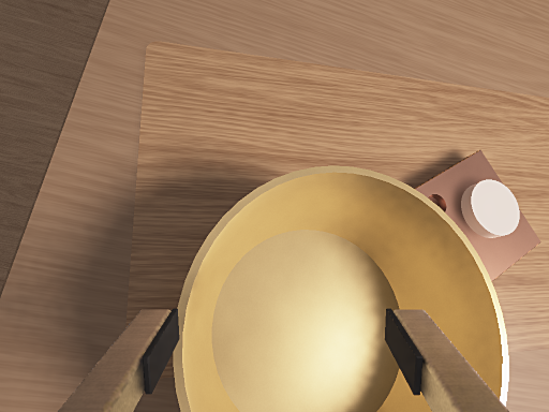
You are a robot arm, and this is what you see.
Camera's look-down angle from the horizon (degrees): 68°
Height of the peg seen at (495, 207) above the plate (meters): 0.011 meters
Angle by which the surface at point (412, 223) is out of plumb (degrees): 9°
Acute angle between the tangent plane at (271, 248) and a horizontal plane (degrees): 0°
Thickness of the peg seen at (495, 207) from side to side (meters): 0.047 meters
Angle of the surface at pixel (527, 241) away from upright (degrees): 90°
